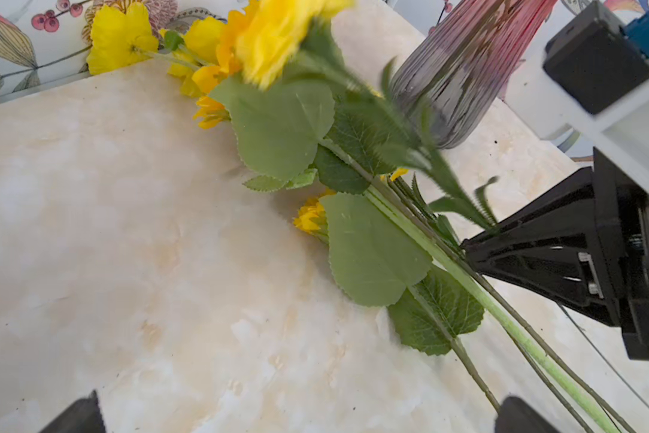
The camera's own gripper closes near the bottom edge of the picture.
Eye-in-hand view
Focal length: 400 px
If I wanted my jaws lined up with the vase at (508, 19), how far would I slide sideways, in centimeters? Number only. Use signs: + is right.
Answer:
+18
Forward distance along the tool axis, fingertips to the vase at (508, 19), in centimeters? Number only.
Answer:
31
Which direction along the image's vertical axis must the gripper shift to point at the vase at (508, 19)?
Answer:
up
